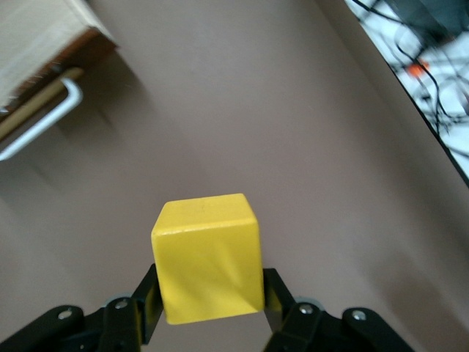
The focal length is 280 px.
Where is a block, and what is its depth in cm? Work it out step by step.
Location: (207, 257)
Endpoints: (155, 265), (260, 250)
Apparent size = √((260 − 155)² + (265 − 250)²) = 106 px
Physical size ≈ 4.8 cm
Depth = focal length × physical size ÷ apparent size = 280 × 4.8 ÷ 106 = 12.7 cm
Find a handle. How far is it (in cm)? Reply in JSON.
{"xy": [41, 125], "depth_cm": 39.4}
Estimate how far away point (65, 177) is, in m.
0.551
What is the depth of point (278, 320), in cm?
10.5
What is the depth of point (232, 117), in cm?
54.0
